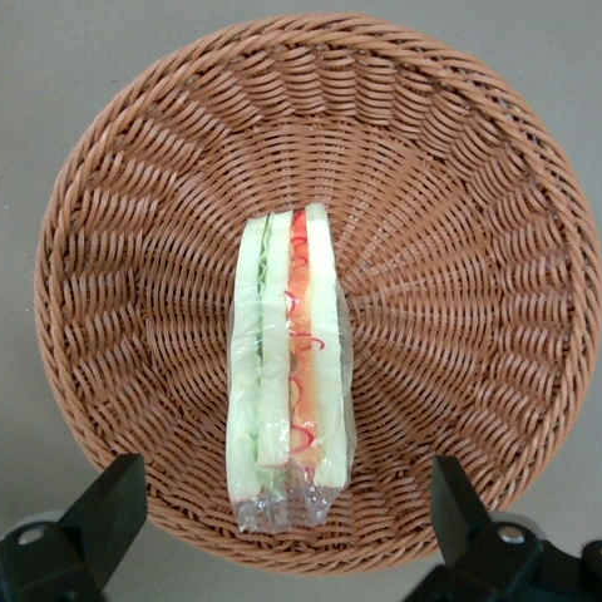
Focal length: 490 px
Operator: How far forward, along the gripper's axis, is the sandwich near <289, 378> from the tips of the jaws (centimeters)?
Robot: 4.4 cm
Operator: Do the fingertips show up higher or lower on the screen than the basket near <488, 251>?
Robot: lower
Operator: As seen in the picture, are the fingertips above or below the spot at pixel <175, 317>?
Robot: below
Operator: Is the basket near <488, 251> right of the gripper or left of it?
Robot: right
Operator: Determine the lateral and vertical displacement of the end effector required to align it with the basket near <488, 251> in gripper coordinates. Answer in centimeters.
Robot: 10.6 cm right; 6.4 cm up
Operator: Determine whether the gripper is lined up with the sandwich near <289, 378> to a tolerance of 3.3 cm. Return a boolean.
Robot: true
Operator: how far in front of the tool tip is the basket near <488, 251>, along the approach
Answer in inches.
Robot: 5.2 in
